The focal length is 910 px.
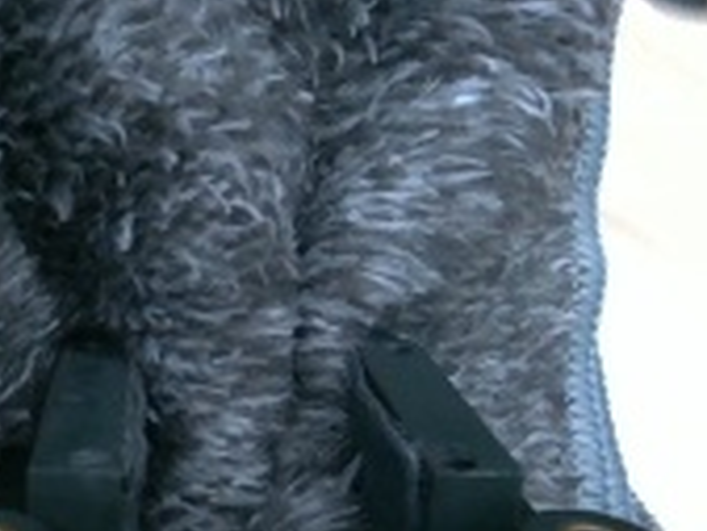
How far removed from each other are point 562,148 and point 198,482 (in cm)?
5.6

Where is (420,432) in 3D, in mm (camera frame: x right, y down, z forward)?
(6, 15, 81)

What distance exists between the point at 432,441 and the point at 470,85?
0.143 feet

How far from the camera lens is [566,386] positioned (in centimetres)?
11.4

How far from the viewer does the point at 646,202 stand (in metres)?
0.281

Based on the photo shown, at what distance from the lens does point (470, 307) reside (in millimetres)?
107

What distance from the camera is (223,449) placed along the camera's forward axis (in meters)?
0.090

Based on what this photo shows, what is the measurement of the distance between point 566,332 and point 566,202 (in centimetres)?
1.6

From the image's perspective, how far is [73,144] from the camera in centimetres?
8.6

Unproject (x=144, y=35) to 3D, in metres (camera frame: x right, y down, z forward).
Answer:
(-0.020, -0.022, 0.087)

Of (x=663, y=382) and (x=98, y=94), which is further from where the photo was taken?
(x=663, y=382)

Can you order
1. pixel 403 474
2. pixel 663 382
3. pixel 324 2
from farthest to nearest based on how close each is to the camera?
pixel 663 382 > pixel 324 2 > pixel 403 474

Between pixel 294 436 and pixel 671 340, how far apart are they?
0.631 feet

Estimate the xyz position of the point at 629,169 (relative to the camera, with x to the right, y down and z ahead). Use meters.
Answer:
(0.076, -0.027, 0.284)

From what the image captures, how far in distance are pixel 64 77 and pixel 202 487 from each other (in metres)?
0.042

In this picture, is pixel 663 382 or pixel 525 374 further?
pixel 663 382

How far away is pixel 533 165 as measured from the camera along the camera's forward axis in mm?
108

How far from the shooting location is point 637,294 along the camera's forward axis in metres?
0.266

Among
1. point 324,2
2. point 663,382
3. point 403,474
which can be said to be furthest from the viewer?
point 663,382

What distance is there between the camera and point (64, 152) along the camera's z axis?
0.085 meters

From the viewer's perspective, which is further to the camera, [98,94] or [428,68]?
[428,68]

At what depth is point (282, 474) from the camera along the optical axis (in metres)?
0.092
